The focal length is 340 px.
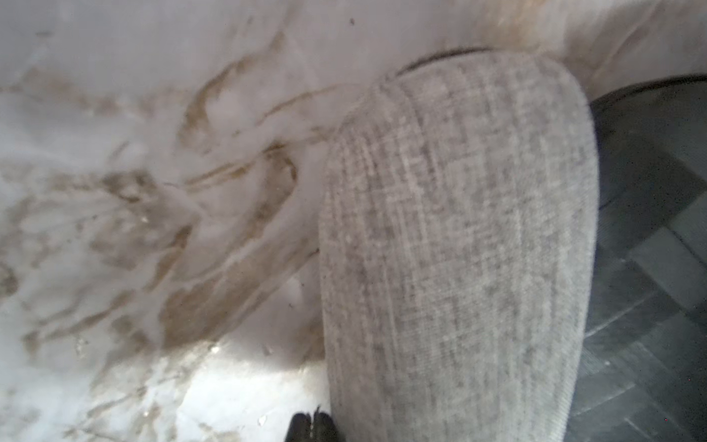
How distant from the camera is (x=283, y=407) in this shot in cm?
10.5

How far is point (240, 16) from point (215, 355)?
8.1cm

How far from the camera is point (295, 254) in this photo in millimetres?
90

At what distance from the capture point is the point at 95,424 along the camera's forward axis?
0.087 meters

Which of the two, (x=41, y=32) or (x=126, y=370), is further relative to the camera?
(x=126, y=370)

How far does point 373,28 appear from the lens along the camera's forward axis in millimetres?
80

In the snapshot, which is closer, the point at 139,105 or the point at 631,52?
the point at 139,105

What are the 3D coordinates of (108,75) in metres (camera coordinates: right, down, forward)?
(-0.051, -0.028, 0.065)

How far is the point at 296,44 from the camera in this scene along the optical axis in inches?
2.98

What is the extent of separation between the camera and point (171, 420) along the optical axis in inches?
3.69

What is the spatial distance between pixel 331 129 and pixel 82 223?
6.2cm

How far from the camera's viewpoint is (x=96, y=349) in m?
0.080

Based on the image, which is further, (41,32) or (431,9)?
(431,9)

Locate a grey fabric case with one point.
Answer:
(454, 264)

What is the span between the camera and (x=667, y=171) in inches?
3.31

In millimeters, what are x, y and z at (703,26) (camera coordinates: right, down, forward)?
(95, -50, 109)

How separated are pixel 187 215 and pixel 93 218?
0.021 m

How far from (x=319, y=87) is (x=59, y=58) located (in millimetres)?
53
